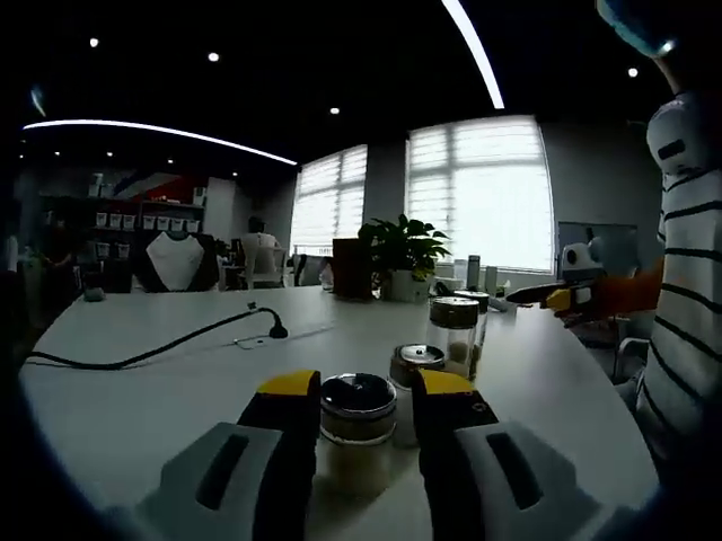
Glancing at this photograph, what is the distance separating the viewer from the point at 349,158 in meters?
3.493

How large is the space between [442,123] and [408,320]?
279.8cm

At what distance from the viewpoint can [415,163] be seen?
2.760 metres

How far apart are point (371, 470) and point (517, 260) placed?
249.7cm

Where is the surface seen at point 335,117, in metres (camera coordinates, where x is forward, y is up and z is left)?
(2.888, 2.149, 0.466)

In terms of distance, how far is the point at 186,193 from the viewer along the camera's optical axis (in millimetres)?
3609

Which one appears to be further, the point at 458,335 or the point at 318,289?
the point at 318,289

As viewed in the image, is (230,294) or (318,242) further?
(318,242)

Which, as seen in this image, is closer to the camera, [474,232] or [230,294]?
[230,294]

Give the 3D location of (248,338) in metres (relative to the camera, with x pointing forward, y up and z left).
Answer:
(0.389, -0.133, 0.223)

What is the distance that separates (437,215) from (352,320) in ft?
7.509

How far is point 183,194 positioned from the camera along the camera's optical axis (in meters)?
3.546

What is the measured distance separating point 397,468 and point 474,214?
2586 mm

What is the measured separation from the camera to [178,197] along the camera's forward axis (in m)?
3.464

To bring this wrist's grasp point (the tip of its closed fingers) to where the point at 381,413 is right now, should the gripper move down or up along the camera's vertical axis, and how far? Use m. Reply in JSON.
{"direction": "down", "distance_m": 0.024}

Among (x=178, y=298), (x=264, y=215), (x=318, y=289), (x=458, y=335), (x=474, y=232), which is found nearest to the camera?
(x=458, y=335)

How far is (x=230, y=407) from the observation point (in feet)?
0.605

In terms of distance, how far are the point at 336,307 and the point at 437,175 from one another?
2385mm

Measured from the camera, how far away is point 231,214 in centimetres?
446.9

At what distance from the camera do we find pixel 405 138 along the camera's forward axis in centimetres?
278.8

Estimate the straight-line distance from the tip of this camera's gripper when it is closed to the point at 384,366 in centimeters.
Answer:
24.0

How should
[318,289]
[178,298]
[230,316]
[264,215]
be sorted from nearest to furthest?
[230,316]
[178,298]
[318,289]
[264,215]

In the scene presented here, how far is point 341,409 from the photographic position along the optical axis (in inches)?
4.10

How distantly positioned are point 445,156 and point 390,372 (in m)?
2.890

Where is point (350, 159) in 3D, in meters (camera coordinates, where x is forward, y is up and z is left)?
(3.481, 1.717, 0.284)

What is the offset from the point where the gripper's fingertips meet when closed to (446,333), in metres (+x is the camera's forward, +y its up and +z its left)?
(0.101, -0.016, -0.082)

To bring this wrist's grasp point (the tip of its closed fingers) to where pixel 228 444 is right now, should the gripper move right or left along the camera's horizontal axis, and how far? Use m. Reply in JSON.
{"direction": "left", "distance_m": 0.037}
